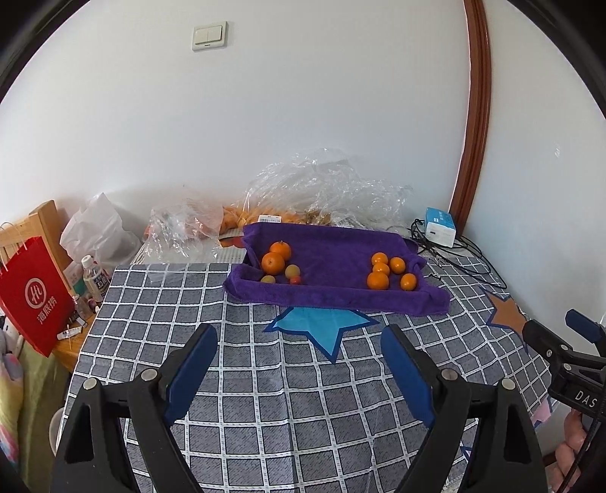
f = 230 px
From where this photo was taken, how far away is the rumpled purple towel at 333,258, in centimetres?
Maybe 46.6 cm.
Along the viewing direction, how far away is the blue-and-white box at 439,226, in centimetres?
Looks like 54.0 cm.
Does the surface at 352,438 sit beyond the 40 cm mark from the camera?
No
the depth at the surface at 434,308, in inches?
The depth is 13.9 in.
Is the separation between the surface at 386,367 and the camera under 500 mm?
Yes
